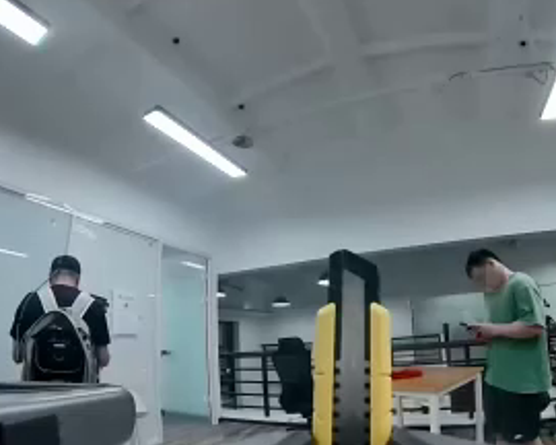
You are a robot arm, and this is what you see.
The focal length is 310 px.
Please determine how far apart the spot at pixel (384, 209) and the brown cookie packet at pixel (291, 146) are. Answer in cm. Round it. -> I don't see the brown cookie packet anywhere in the frame.
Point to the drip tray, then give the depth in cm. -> I'd need a view that shows the drip tray, and this one doesn't.
